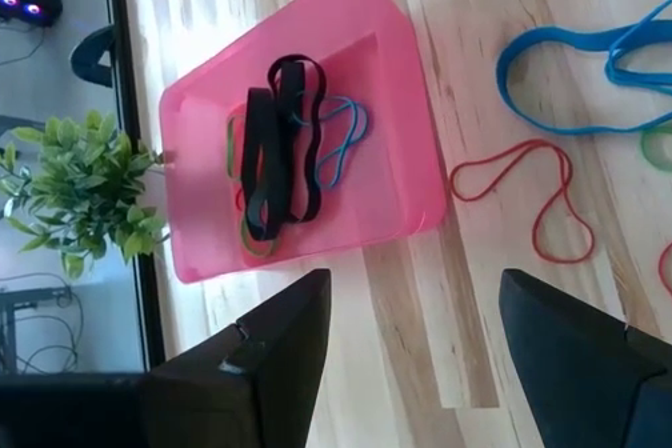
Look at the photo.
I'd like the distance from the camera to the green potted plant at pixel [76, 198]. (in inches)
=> About 15.1 inches from the camera.
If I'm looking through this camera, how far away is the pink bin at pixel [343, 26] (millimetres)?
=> Somewhere near 339 millimetres.
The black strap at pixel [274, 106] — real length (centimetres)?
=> Best guess, 15.0 centimetres.
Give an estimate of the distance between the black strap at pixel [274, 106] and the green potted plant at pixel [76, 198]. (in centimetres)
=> It comes to 19.7 centimetres.
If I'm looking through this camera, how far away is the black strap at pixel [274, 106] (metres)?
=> The black strap at pixel [274, 106] sits about 0.377 metres away.
